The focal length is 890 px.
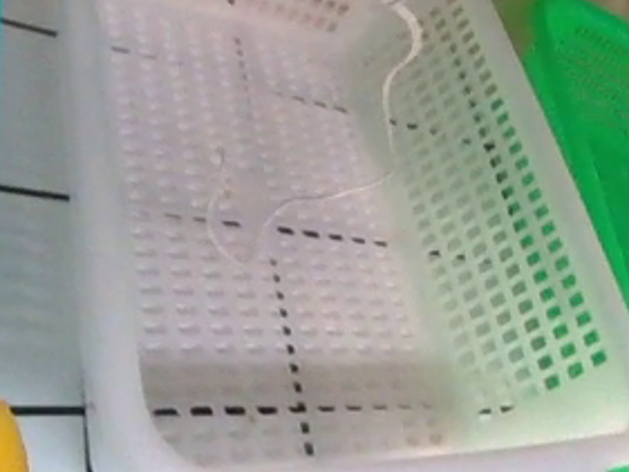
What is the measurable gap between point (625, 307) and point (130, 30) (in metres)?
0.300

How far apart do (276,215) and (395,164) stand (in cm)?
9.7

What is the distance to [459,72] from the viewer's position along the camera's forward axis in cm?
51.4

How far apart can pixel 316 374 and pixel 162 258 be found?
0.092m

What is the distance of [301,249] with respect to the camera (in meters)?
0.476

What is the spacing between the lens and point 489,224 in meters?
0.484

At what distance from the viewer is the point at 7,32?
45.1 cm

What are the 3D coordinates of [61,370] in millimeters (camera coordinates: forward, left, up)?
(379, 99, -52)

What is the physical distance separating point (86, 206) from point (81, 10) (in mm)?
86

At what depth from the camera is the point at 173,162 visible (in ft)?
1.518

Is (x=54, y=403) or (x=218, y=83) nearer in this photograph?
(x=54, y=403)

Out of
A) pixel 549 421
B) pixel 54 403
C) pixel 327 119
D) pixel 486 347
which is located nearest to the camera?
pixel 54 403

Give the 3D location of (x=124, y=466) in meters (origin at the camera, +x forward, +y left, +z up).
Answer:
(0.262, 0.051, -0.062)

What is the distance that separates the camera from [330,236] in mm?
493

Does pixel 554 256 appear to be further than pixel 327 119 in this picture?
No

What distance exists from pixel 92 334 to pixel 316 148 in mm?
266

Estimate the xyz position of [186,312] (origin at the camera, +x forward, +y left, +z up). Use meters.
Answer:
(0.420, 0.056, -0.033)

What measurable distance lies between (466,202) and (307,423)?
15.5 centimetres

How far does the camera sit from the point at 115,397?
10.53 inches

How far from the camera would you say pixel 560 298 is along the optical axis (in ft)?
1.452

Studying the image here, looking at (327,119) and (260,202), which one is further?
(327,119)

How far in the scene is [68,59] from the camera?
1.066 ft

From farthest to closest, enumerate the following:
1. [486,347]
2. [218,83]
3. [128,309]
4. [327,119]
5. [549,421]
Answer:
[327,119]
[218,83]
[486,347]
[549,421]
[128,309]
